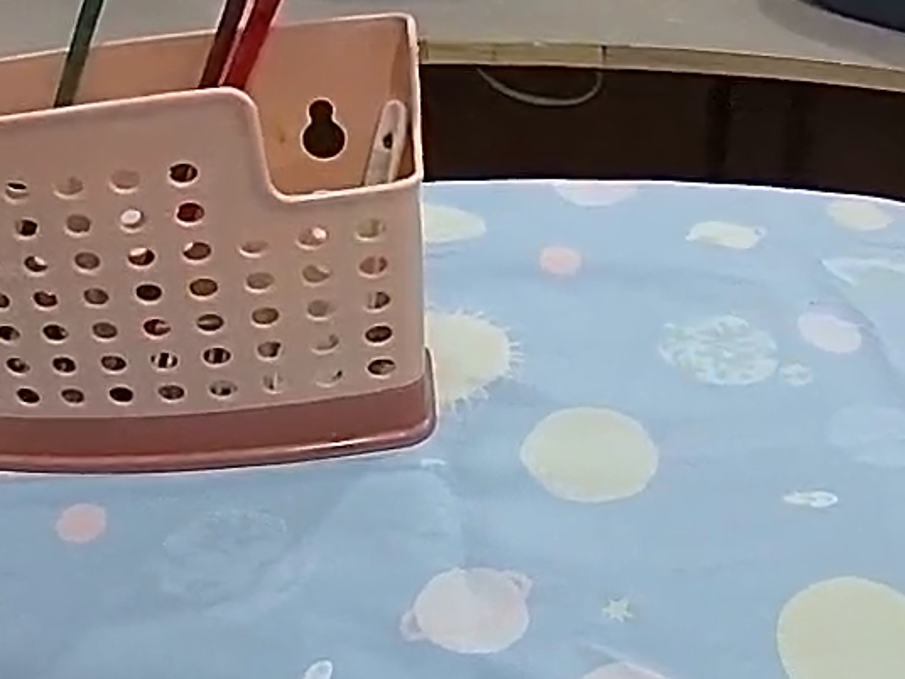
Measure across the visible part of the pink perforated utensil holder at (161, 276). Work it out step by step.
Actual size ~ 16.0 cm
Edges: (136, 40), (179, 469)
Size in pixels = sqrt((179 - 136)**2 + (469 - 40)**2) = 431 px
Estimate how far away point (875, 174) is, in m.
0.808
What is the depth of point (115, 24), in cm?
71.4
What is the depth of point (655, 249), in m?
0.493
